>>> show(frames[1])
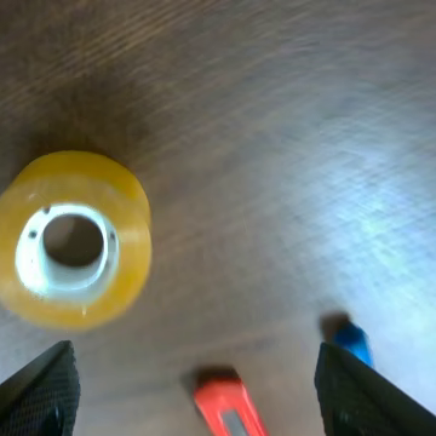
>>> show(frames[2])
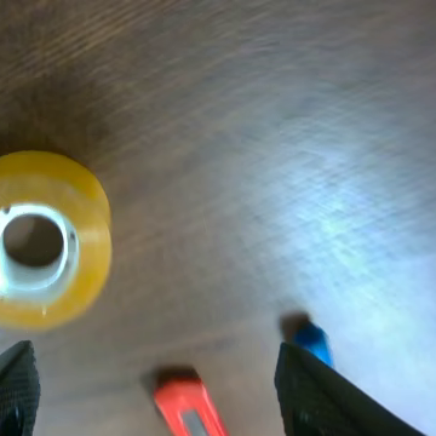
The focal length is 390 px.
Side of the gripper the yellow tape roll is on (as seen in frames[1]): left
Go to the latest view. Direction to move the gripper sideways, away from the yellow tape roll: right.
